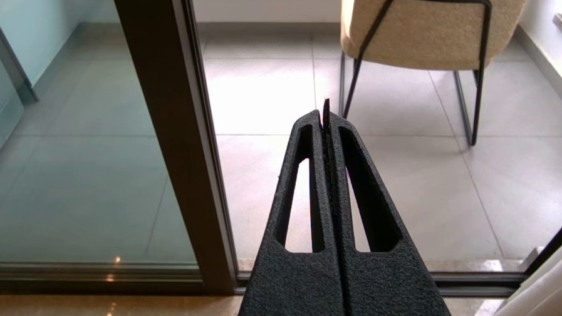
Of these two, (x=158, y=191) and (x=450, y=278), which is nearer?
(x=158, y=191)

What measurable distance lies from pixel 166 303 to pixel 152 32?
0.827 meters

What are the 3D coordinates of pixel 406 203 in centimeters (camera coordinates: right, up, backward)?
(44.3, -16.1, -144.2)

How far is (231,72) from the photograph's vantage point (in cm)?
203.9

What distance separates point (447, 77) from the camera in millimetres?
1962

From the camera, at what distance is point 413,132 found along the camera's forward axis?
170.4 cm

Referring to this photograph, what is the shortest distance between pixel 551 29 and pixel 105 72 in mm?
2101

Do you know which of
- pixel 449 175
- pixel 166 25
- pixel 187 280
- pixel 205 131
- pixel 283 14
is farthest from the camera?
pixel 283 14

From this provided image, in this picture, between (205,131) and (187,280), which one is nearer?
(205,131)

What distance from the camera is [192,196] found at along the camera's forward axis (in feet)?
2.554

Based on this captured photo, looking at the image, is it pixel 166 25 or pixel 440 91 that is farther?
pixel 440 91

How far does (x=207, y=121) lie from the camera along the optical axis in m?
0.711

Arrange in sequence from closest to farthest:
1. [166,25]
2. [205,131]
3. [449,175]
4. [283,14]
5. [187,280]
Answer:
[166,25] < [205,131] < [187,280] < [449,175] < [283,14]

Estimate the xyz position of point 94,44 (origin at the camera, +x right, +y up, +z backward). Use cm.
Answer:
(-25.8, 15.7, -56.3)

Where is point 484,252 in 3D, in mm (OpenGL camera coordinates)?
(642, -300, -1278)

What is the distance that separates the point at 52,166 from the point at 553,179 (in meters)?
1.614

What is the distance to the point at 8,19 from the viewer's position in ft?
1.792

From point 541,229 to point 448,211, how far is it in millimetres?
300

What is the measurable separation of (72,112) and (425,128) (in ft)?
4.654

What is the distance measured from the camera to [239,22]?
2.263 m

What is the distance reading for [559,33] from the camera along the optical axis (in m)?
1.846

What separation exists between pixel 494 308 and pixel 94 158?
1062 millimetres

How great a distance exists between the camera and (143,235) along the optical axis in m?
0.965
